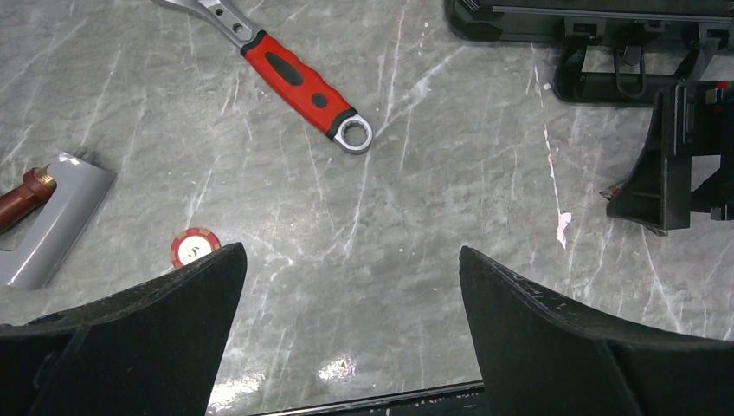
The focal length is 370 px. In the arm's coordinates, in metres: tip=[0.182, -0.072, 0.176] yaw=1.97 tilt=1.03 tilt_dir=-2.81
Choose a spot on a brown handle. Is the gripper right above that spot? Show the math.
Brown handle: at (31, 194)
Where the gripper would land: (335, 257)
Gap right in the picture ≈ -0.230 m
Gap up in the picture ≈ 0.043 m
Picture right, in the arm's axes = (cos(yaw), sin(yaw)) = (cos(1.97), sin(1.97)) = (-0.389, 0.921)
Picture up, in the arm's axes = (-sin(yaw), cos(yaw)) = (-0.921, -0.389)
Move = gap right × picture right + gap up × picture up = -0.230 × (-0.389, 0.921) + 0.043 × (-0.921, -0.389) = (0.050, -0.229) m
Goal = tip + move = (0.182, -0.072) + (0.050, -0.229) = (0.232, -0.301) m
Distance to move = √(0.050² + (-0.229)²) = 0.234 m
Lined up (within 0.02 m)? 0.234 ≥ 0.02, so no
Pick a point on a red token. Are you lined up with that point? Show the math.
Red token: at (195, 243)
Where the gripper would land: (335, 257)
Gap right in the picture ≈ -0.115 m
Gap up in the picture ≈ 0.010 m
Picture right, in the arm's axes = (cos(yaw), sin(yaw)) = (cos(1.97), sin(1.97)) = (-0.389, 0.921)
Picture up, in the arm's axes = (-sin(yaw), cos(yaw)) = (-0.921, -0.389)
Move = gap right × picture right + gap up × picture up = -0.115 × (-0.389, 0.921) + 0.010 × (-0.921, -0.389) = (0.036, -0.110) m
Goal = tip + move = (0.182, -0.072) + (0.036, -0.110) = (0.218, -0.182) m
Distance to move = √(0.036² + (-0.110)²) = 0.116 m
Lined up (within 0.02 m)? 0.116 ≥ 0.02, so no
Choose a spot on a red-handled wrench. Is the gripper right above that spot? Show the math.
Red-handled wrench: at (294, 80)
Where the gripper would land: (335, 257)
Gap right in the picture ≈ -0.038 m
Gap up in the picture ≈ 0.146 m
Picture right, in the arm's axes = (cos(yaw), sin(yaw)) = (cos(1.97), sin(1.97)) = (-0.389, 0.921)
Picture up, in the arm's axes = (-sin(yaw), cos(yaw)) = (-0.921, -0.389)
Move = gap right × picture right + gap up × picture up = -0.038 × (-0.389, 0.921) + 0.146 × (-0.921, -0.389) = (-0.120, -0.092) m
Goal = tip + move = (0.182, -0.072) + (-0.120, -0.092) = (0.062, -0.164) m
Distance to move = √((-0.120)² + (-0.092)²) = 0.151 m
Lined up (within 0.02 m)? 0.151 ≥ 0.02, so no
